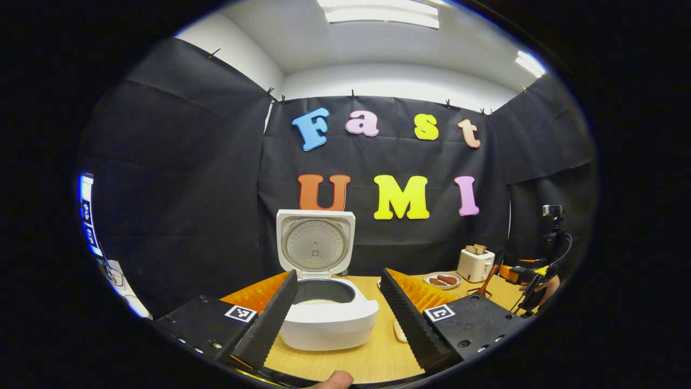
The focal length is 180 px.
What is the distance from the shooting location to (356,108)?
106.5cm

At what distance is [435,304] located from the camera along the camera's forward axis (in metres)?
0.072

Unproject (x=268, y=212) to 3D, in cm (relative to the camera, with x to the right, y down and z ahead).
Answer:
(-47.8, 11.5, 100.9)

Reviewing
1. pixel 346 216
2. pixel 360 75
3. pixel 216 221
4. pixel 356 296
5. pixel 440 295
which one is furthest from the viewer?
pixel 360 75

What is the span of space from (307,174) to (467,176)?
1.001 metres

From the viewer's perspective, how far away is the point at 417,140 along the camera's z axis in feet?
3.218

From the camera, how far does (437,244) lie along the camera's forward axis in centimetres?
85.4

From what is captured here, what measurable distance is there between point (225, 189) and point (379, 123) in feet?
3.406

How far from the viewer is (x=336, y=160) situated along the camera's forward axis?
103.1 cm

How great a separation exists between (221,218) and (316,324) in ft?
2.647

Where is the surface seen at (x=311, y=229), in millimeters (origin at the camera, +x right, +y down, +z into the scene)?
(-93, 106, 475)

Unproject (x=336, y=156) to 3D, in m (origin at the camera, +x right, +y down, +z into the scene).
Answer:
(-0.046, -0.275, 1.034)

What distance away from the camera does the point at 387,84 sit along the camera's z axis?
1.283 meters

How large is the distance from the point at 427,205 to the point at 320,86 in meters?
1.553

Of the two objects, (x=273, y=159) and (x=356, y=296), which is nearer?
(x=356, y=296)

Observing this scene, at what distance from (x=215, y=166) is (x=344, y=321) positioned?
3.075 feet

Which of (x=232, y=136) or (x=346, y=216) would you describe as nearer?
(x=346, y=216)

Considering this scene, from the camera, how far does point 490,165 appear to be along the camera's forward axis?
2.658 feet

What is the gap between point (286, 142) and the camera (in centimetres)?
106.7

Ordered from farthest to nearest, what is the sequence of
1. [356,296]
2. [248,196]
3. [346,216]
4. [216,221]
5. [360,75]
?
[360,75] > [248,196] > [216,221] > [346,216] > [356,296]

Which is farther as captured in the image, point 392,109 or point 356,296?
point 392,109

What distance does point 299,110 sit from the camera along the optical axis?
43.68 inches

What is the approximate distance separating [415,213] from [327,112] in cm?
95.1
